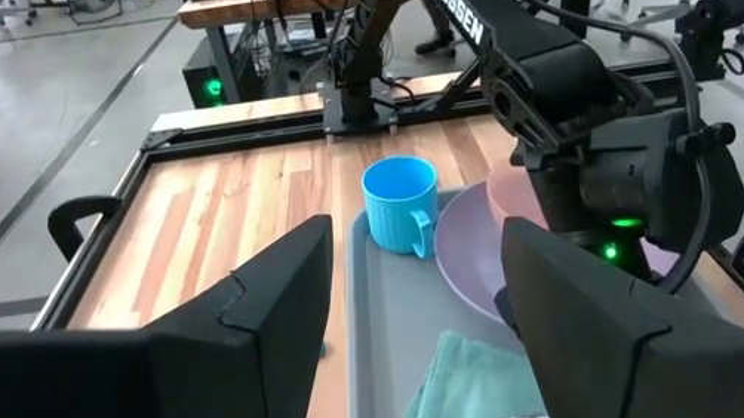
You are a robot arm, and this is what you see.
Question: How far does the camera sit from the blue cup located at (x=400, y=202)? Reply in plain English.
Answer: The camera is separated from the blue cup located at (x=400, y=202) by 51.6 cm.

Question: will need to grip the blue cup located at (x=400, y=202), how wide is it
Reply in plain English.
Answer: The real-world width of the blue cup located at (x=400, y=202) is close to 8.2 cm.

